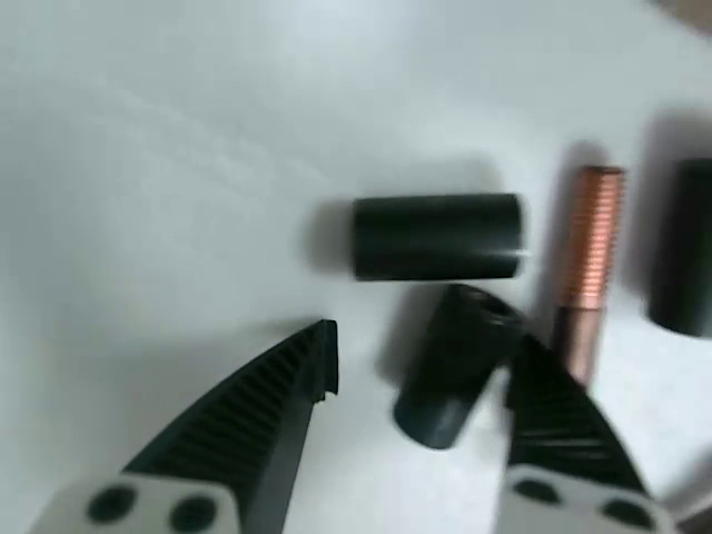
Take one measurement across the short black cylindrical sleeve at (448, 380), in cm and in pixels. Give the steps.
Real size ≈ 3.6 cm
Opposite edges: (415, 440), (495, 298)
Apparent size = √((495 - 415)² + (440 - 298)²) = 163 px
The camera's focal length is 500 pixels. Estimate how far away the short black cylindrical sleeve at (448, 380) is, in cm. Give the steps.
Distance from the camera = focal length × real size / apparent size = 500 × 3.6 / 163 = 11.0 cm
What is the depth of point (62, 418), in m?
0.128
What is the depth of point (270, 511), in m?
0.088
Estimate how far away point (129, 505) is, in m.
0.072
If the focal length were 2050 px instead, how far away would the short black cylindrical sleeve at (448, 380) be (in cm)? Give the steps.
Distance from the camera = focal length × real size / apparent size = 2050 × 3.6 / 163 = 45.3 cm
